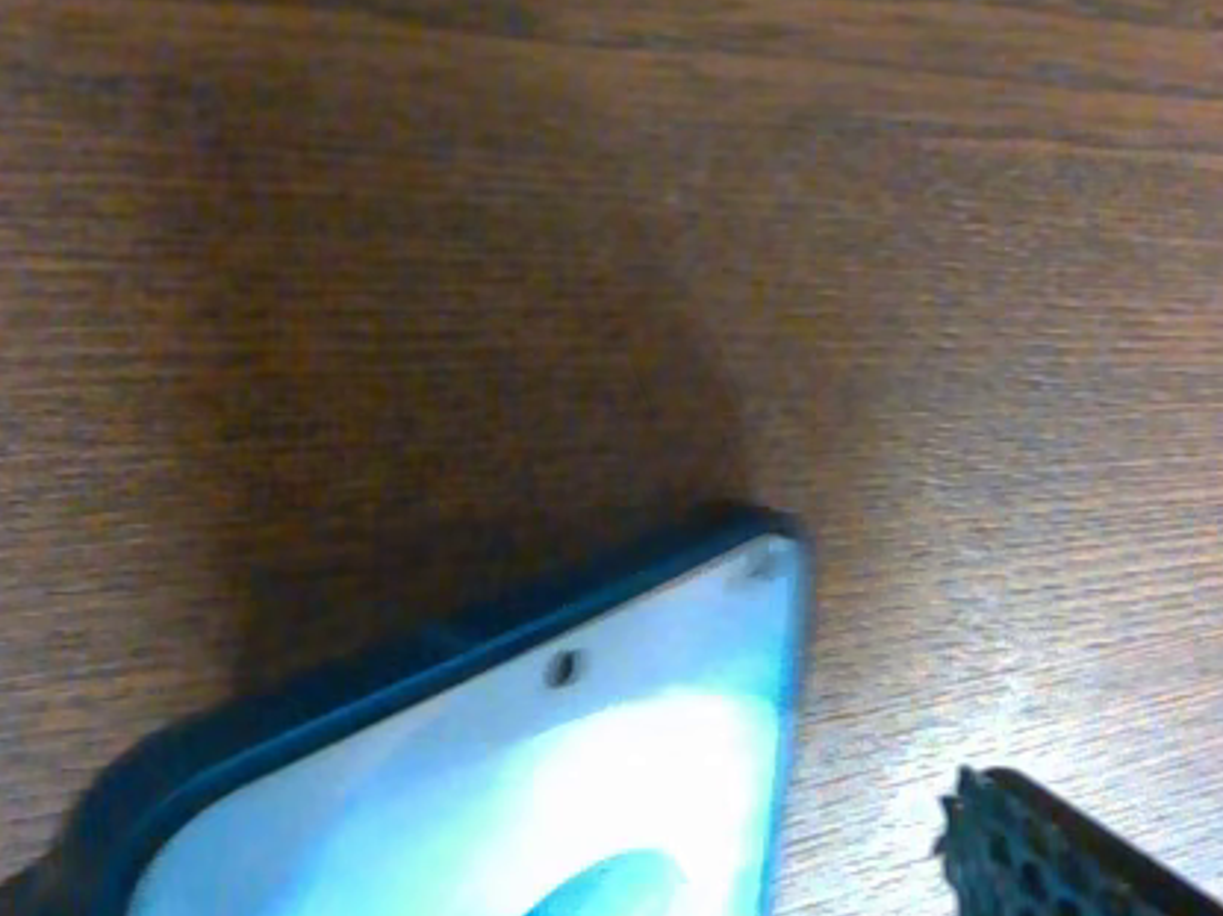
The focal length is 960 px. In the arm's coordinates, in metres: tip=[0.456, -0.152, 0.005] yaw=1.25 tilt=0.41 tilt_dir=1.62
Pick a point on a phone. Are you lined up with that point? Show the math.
Phone: pixel (467, 823)
Spot straight below the gripper: (616, 805)
Offset right in the picture: about -0.015 m
Offset up in the picture: about 0.002 m
Picture right, in the arm's axes = (cos(yaw), sin(yaw)) = (cos(1.25), sin(1.25)) = (0.315, 0.949)
Picture up, in the arm's axes = (-sin(yaw), cos(yaw)) = (-0.949, 0.315)
Move = offset right * picture right + offset up * picture up = -0.015 * (0.315, 0.949) + 0.002 * (-0.949, 0.315) = (-0.007, -0.014) m
New position = tip + move = (0.456, -0.152) + (-0.007, -0.014) = (0.449, -0.166) m
Distance to move = sqrt((-0.007)^2 + (-0.014)^2) = 0.016 m
Lined up (within 0.02 m)? 0.016 < 0.02, so yes
